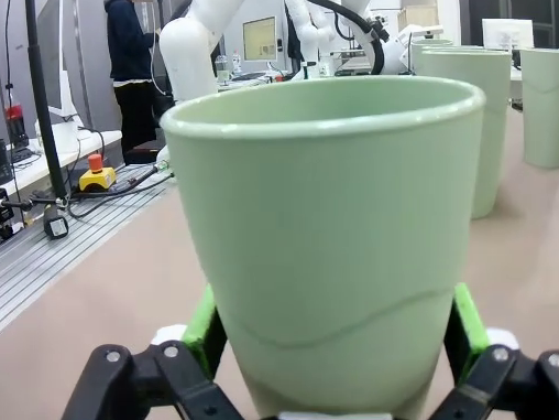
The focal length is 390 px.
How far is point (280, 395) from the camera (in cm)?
9.2
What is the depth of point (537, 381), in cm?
8.0
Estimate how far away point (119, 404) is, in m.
0.076
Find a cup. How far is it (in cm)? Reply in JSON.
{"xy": [335, 271], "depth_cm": 7.0}
